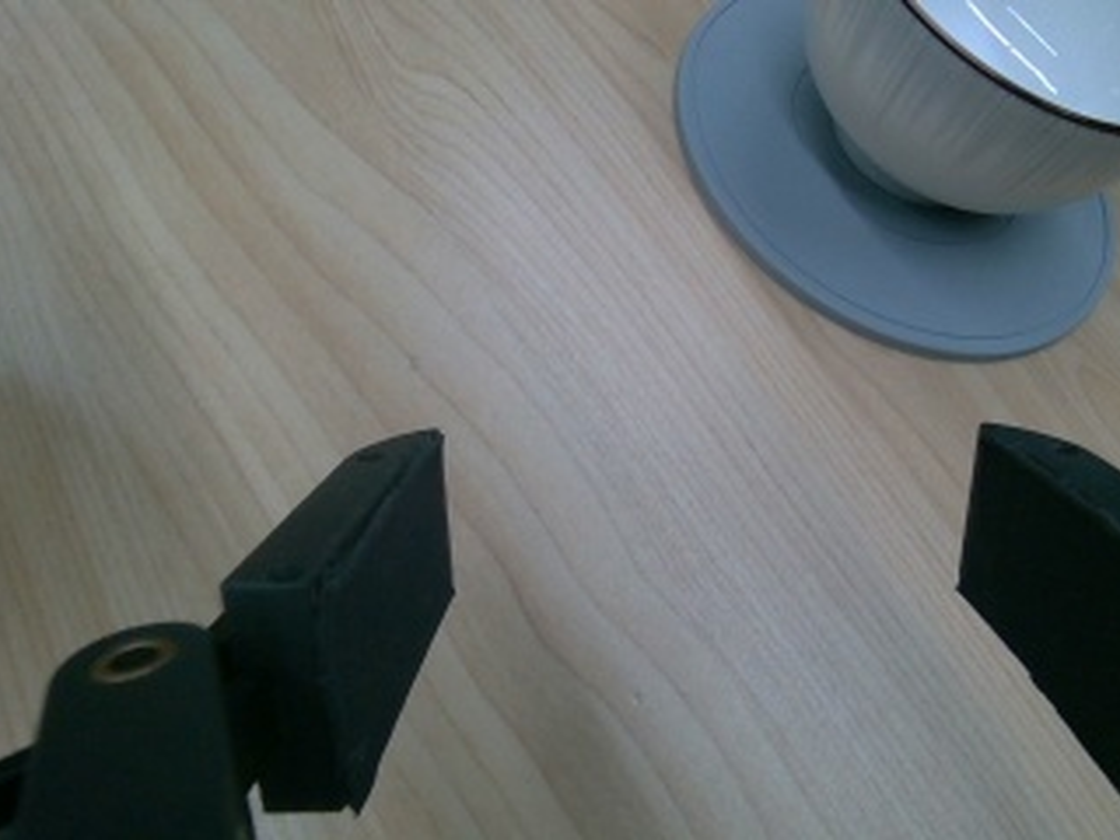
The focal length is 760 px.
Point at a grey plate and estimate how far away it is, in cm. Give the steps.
Location: (953, 285)
Endpoints: (680, 72), (1073, 328)
Span in the image = √((1073 - 680)² + (328 - 72)²) = 469 px
Actual span ≈ 14.8 cm
Distance from the camera = focal length · actual span / span in the image = 760 · 14.8 / 469 = 24.0 cm
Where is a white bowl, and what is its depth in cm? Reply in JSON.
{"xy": [1006, 99], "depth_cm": 17.2}
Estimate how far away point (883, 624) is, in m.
0.186
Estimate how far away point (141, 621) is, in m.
0.145
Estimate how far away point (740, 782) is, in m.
0.161
